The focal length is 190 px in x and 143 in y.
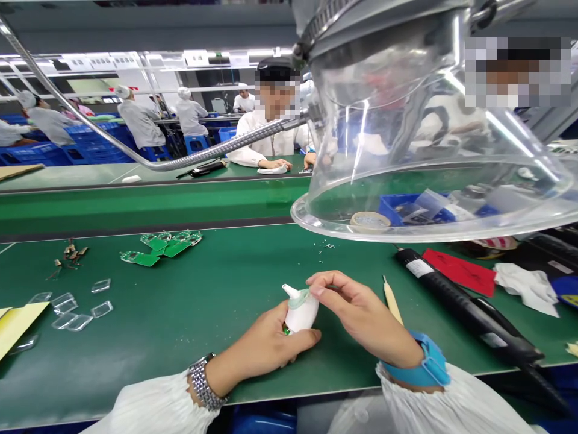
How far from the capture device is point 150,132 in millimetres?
2746

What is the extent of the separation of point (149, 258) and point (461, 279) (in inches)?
22.31

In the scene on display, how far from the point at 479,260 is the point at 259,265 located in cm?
42.3

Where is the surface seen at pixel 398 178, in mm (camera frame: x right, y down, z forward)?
(478, -228, 894)

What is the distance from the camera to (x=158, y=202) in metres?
0.545

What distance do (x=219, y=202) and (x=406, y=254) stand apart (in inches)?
20.23

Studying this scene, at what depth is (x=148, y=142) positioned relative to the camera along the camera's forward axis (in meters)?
2.745

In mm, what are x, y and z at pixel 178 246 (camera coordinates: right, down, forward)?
(-235, 83, 377)

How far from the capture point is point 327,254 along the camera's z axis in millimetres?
389

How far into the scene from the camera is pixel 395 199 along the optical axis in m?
0.472

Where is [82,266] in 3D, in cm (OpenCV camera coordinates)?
(-41.6, 13.1, 33.4)

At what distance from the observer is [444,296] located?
0.306 m

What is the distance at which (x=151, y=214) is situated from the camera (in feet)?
1.696

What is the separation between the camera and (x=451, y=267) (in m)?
0.372

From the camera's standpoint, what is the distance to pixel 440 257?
1.292ft
